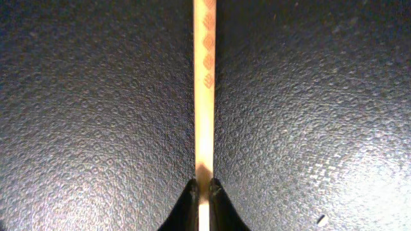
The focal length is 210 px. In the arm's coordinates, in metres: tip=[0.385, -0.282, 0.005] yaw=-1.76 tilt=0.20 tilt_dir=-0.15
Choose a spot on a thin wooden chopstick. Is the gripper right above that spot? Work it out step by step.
Thin wooden chopstick: at (204, 96)
Going straight down, the gripper lands at: (203, 187)
Offset right in the image ≈ 0.000 m
Offset up in the image ≈ 0.043 m
Image right, in the arm's axes = (cos(yaw), sin(yaw)) = (cos(-1.76), sin(-1.76)) = (-0.188, -0.982)
Image up, in the arm's axes = (-sin(yaw), cos(yaw)) = (0.982, -0.188)
Move = offset right · image right + offset up · image up = 0.000 · (-0.188, -0.982) + 0.043 · (0.982, -0.188) = (0.042, -0.008) m
New position = tip + move = (0.385, -0.282) + (0.042, -0.008) = (0.427, -0.290) m
Distance to move = √(0.042² + (-0.008)²) = 0.043 m
Lined up (within 0.02 m)? 0.043 ≥ 0.02, so no
